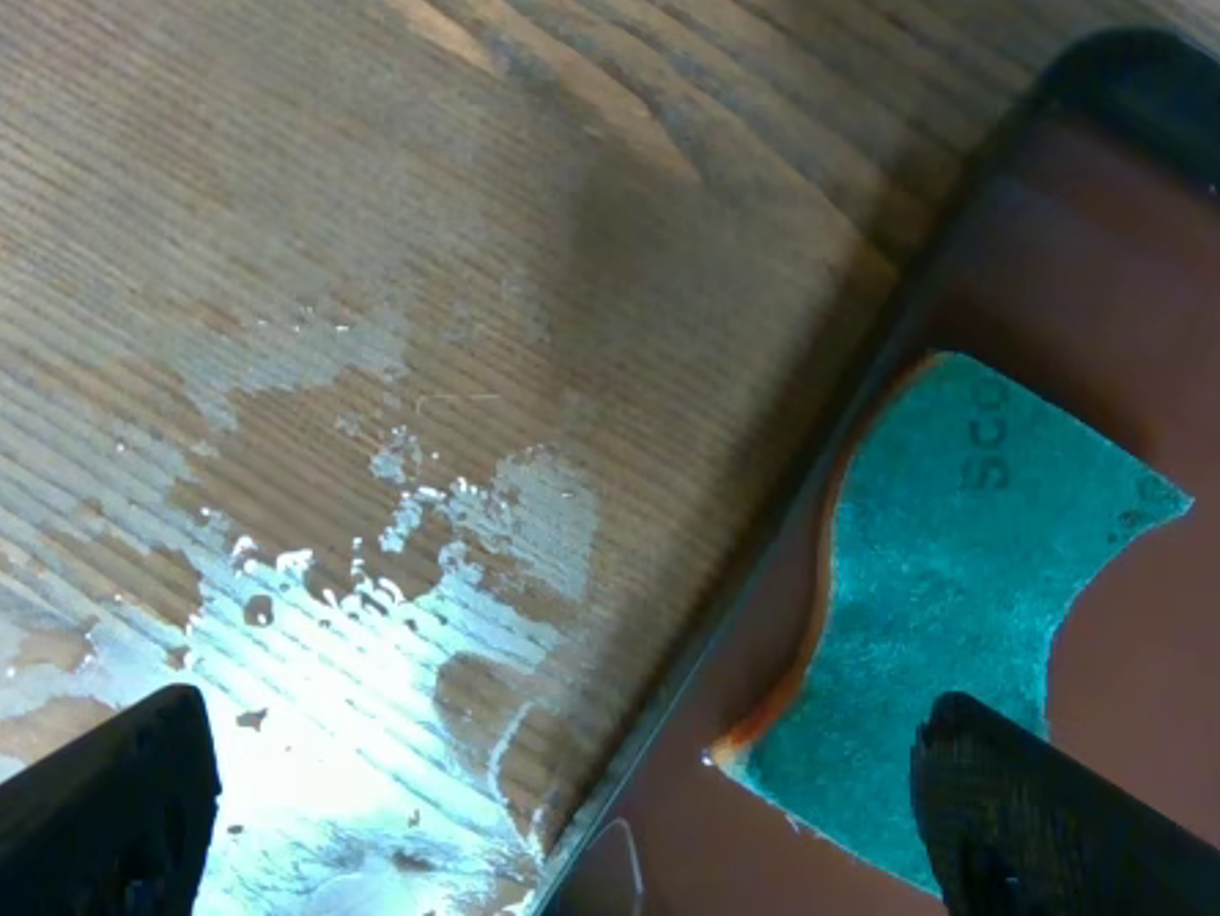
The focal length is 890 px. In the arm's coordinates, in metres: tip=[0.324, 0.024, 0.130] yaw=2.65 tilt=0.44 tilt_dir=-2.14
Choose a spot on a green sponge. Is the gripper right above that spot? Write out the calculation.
Green sponge: pixel (993, 503)
Going straight down, the gripper lands at: (544, 540)
Gap right in the image: about 0.103 m
Gap up in the image: about 0.015 m
Image right, in the arm's axes = (cos(yaw), sin(yaw)) = (cos(2.65), sin(2.65)) = (-0.882, 0.472)
Image up, in the arm's axes = (-sin(yaw), cos(yaw)) = (-0.472, -0.882)
Move = gap right * image right + gap up * image up = 0.103 * (-0.882, 0.472) + 0.015 * (-0.472, -0.882) = (-0.098, 0.035) m
New position = tip + move = (0.324, 0.024) + (-0.098, 0.035) = (0.226, 0.059) m
Distance to move = sqrt((-0.098)^2 + 0.035^2) = 0.104 m
Lined up (within 0.02 m)? 0.104 >= 0.02, so no
